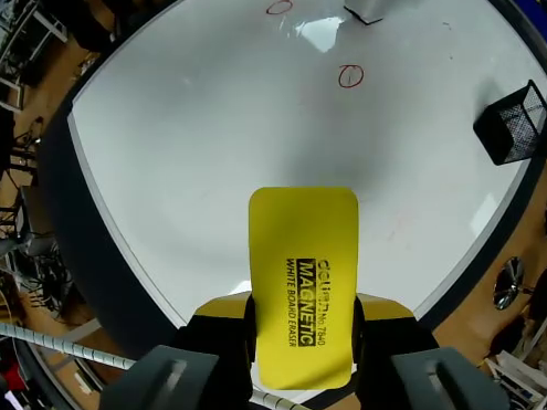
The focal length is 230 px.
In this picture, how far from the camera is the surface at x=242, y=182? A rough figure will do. about 0.24 m
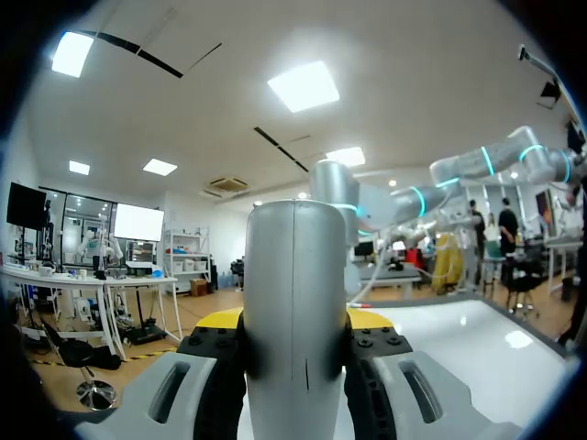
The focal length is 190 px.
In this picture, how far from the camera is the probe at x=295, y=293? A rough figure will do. about 0.08 m
